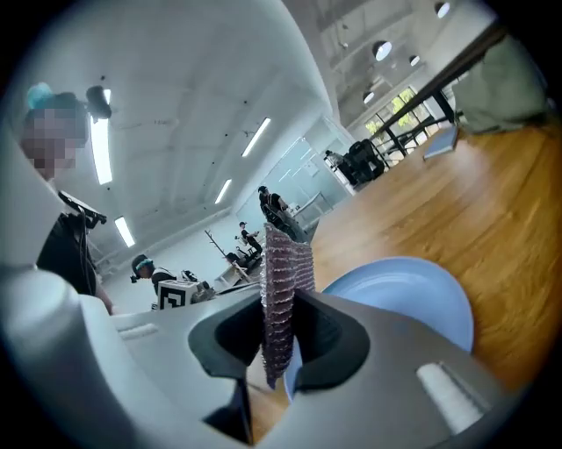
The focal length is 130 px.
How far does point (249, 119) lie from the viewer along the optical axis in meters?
3.026

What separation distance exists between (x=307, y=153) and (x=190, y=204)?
4.491 meters

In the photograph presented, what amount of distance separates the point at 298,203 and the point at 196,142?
10.810ft

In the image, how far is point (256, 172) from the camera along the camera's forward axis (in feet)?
13.727

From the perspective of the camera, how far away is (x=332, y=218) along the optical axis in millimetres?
707

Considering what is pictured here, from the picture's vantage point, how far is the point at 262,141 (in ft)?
11.878

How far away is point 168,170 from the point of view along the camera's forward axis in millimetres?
2644

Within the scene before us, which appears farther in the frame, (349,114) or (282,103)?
(349,114)

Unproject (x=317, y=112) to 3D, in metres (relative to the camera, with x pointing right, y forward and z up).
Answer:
(0.967, 2.846, 2.997)

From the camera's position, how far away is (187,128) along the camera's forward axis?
212.4 centimetres

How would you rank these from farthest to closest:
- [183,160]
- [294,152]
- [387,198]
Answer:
[294,152] > [183,160] > [387,198]

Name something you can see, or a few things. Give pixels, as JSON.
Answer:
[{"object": "round light-blue plate", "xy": [414, 298]}]

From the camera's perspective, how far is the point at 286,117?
3124 mm

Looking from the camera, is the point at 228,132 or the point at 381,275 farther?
the point at 228,132

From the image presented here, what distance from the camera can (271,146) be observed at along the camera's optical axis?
3.660 metres

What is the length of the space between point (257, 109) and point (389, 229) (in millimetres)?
4099

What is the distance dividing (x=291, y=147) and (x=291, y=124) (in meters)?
0.656

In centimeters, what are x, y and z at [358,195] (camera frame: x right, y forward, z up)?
(43.1, 66.7, 16.1)
